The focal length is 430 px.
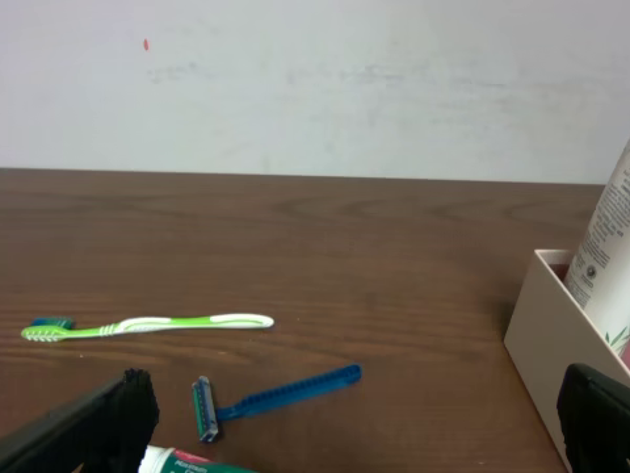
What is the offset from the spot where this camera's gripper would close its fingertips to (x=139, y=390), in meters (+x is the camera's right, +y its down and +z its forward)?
(-0.039, -0.005, -0.013)

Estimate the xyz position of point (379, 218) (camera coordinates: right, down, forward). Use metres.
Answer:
(0.080, -0.022, 0.519)

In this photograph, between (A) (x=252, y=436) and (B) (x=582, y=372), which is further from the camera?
(A) (x=252, y=436)

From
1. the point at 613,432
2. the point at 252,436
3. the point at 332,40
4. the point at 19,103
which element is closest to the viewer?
the point at 613,432

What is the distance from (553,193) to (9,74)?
74.0cm

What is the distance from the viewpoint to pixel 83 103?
0.575 metres

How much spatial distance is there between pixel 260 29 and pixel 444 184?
0.321 metres

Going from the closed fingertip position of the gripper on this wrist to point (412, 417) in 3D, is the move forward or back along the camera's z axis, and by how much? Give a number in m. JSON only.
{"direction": "forward", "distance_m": 0.187}

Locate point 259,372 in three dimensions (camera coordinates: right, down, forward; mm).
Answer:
(-40, 99, 316)

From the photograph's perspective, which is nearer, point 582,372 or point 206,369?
point 582,372

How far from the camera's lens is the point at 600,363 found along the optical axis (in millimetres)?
214

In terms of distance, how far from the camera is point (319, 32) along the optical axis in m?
0.524

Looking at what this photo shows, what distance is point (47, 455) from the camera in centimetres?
6.2

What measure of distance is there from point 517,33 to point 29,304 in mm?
606

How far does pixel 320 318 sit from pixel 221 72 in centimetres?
35.8

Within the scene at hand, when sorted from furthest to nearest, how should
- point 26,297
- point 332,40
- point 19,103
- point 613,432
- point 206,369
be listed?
point 19,103
point 332,40
point 26,297
point 206,369
point 613,432

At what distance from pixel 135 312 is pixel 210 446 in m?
0.150

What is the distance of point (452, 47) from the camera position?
530 millimetres

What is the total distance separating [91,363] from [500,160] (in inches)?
22.09

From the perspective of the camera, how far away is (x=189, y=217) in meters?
0.513

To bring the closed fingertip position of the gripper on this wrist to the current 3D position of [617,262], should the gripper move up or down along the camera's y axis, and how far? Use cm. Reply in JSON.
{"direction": "up", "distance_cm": 2.0}

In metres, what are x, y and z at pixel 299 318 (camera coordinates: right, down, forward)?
(-0.012, 0.070, 0.365)

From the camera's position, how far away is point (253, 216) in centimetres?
51.6

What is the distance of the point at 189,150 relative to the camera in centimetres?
60.7

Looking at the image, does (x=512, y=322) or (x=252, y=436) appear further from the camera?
(x=512, y=322)

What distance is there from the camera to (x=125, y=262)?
1.416 feet

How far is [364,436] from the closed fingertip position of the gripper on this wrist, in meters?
0.201
